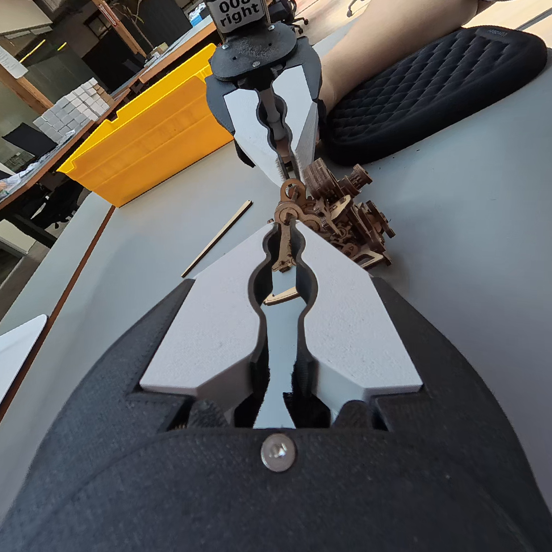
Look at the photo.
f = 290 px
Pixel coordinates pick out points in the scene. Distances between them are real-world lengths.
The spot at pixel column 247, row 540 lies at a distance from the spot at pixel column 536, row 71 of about 32cm.
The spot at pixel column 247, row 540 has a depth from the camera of 5cm.
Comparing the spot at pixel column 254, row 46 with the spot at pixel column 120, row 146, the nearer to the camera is the spot at pixel column 254, row 46.
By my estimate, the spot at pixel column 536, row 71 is 20cm from the camera.
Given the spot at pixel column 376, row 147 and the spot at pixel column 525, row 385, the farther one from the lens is the spot at pixel column 376, row 147.
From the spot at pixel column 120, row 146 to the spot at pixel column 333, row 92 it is 33cm.
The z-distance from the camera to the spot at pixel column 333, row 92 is 29cm.
